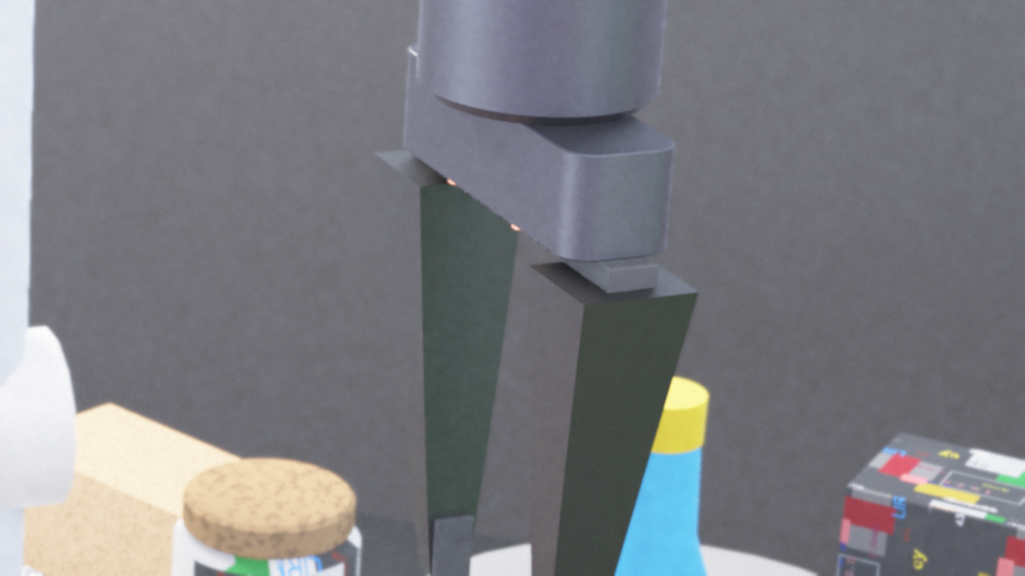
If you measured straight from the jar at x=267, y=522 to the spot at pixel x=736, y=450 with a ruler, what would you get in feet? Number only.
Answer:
1.8
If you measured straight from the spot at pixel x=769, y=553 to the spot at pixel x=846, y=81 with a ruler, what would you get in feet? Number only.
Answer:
0.9
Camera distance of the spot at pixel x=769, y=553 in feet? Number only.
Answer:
5.9
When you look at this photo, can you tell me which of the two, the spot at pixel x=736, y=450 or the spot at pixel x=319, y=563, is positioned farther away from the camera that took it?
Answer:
spot at pixel x=736, y=450
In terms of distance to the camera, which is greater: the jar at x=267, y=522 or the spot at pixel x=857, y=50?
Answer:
spot at pixel x=857, y=50
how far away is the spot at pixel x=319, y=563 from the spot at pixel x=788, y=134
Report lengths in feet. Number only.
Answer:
1.7
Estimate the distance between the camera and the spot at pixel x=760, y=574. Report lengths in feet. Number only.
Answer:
4.9
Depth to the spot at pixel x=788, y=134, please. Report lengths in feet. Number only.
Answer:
5.6
